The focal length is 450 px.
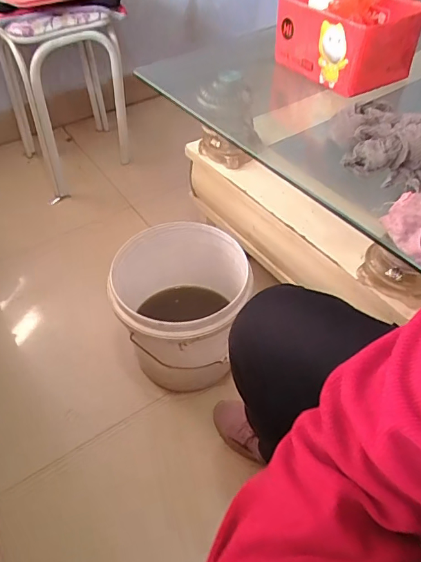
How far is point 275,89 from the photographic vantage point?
1015 millimetres

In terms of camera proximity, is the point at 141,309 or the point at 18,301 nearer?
the point at 141,309

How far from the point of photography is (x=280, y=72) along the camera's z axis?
3.202ft

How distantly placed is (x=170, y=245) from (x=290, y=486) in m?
0.650

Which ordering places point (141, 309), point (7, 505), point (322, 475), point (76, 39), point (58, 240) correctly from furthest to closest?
point (58, 240) > point (76, 39) > point (141, 309) > point (7, 505) > point (322, 475)

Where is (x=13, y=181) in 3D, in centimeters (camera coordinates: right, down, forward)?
(-62.1, -31.3, 140.5)

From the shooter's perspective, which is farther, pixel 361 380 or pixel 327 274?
pixel 327 274

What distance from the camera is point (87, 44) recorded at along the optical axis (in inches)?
48.34

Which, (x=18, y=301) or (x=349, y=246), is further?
(x=18, y=301)

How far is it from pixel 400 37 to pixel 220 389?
0.741 m

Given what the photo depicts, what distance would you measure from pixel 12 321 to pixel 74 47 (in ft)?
2.419

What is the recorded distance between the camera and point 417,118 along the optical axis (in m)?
0.651

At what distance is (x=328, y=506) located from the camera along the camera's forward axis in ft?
0.993

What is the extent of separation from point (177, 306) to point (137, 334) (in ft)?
0.649

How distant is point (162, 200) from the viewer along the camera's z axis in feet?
4.369

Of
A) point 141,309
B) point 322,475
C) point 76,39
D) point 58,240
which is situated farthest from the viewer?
point 58,240

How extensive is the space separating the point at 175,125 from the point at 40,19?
555 millimetres

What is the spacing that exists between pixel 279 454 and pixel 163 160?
125.1cm

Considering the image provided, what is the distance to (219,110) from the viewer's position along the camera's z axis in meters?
0.908

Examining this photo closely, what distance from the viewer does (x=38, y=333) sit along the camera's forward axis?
3.683ft

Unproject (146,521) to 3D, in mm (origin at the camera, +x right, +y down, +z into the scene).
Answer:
(-114, 427, 792)

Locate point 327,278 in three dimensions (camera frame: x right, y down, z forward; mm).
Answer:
(225, -4, 853)

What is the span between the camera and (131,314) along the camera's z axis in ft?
2.493
